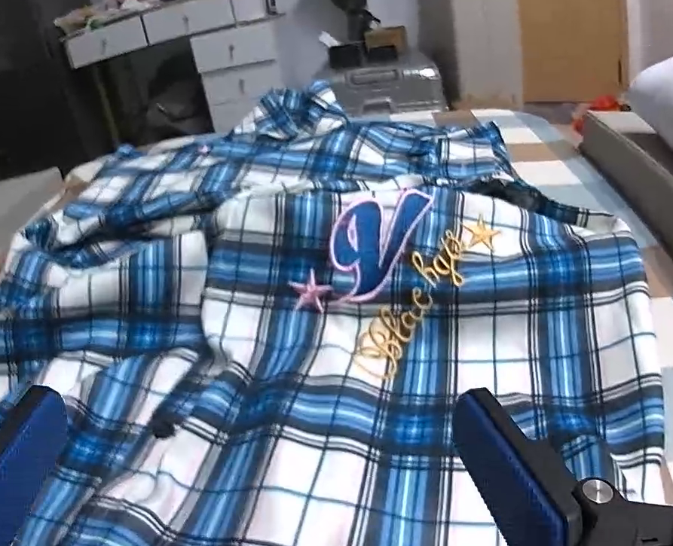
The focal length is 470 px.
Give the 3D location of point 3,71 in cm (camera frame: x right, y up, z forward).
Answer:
(-153.4, 95.4, 162.1)

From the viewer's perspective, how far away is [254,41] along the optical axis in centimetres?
161.0

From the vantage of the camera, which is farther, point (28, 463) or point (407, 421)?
point (407, 421)

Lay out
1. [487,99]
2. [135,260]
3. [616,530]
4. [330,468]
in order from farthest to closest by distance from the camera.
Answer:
[487,99] > [135,260] > [330,468] > [616,530]

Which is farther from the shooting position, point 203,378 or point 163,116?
point 163,116

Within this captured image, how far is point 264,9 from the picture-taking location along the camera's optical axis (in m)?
1.58

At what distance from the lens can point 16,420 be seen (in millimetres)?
80

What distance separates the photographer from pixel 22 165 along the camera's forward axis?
6.235 feet

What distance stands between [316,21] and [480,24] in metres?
0.74

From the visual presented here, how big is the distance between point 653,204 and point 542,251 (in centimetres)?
16.5

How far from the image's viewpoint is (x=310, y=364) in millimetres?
248

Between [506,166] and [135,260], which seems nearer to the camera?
[135,260]

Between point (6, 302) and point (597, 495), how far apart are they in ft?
1.28

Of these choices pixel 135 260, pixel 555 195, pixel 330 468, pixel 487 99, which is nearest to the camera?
pixel 330 468

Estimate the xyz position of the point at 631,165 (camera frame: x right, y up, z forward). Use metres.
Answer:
(0.276, 0.092, 0.357)

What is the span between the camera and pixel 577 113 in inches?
73.23

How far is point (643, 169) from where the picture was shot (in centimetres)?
33.6

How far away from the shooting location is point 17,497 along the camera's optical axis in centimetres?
7.0

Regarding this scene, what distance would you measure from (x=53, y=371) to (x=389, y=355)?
0.681 ft

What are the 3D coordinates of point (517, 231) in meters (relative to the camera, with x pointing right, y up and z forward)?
(0.118, 0.025, 0.285)

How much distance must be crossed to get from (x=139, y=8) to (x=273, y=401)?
188.8 cm

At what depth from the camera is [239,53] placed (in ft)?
5.37

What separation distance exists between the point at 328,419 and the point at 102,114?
2162 millimetres
